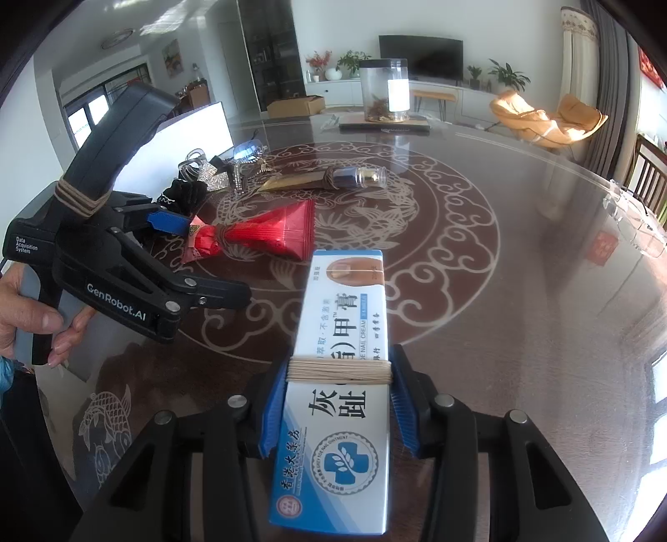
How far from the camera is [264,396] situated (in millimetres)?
79

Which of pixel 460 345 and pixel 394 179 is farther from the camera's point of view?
pixel 394 179

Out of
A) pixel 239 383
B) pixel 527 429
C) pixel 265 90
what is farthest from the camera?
pixel 265 90

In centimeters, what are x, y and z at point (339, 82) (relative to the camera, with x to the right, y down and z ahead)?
(1.8, -227.3, 219.8)

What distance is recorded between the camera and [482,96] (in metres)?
1.654

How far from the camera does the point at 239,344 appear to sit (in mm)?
145

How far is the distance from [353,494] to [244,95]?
509.9 cm

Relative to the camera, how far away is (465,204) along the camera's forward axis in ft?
0.696

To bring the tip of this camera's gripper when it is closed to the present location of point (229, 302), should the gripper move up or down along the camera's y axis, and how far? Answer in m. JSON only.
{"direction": "up", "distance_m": 0.027}

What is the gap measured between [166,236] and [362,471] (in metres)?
0.287

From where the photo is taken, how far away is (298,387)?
9.6 cm

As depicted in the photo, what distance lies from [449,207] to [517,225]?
0.224 feet

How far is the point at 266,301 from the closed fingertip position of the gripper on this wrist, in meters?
0.065

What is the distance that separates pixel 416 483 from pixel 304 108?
3.053 meters

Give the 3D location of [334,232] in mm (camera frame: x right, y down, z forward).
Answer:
(-3, -43, 201)

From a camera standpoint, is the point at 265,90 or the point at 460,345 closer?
the point at 460,345

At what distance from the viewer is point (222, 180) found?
0.282 metres

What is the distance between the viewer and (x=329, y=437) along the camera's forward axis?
0.081 m

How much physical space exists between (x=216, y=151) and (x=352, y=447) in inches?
19.34

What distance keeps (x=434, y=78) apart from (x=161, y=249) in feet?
9.612

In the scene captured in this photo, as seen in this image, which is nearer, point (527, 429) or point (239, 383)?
point (527, 429)

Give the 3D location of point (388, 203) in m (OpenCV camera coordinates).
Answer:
(0.045, -0.075, 0.220)

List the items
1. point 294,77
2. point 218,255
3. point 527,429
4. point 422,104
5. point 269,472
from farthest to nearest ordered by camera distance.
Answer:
point 294,77
point 422,104
point 218,255
point 269,472
point 527,429

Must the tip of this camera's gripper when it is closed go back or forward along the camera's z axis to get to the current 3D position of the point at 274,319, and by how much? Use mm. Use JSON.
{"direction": "forward", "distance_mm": 25}

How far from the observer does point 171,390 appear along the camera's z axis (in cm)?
12.7

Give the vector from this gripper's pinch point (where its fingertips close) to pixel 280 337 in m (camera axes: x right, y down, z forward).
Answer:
(-0.035, -0.007, 0.017)

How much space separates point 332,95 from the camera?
2362 mm
